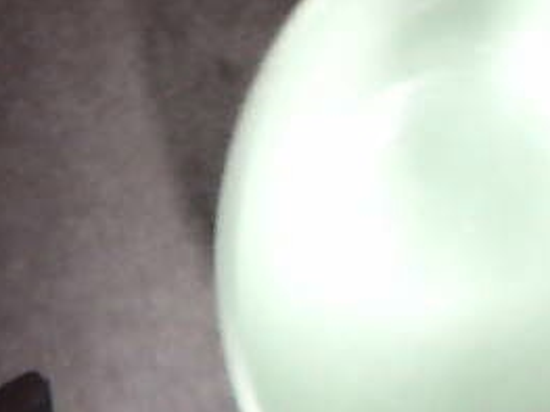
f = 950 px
In terms of distance to the camera, which is greater: point [258, 105] or point [178, 70]? -> Point [178, 70]
Estimate the distance between the camera and point [446, 300]. -> 8.5 inches
Depth to point [74, 229], please. -> 7.9 inches
Please tell me the depth of point [168, 325] as seen from the camera. -> 8.0 inches
distance camera point [118, 149] -> 7.9 inches
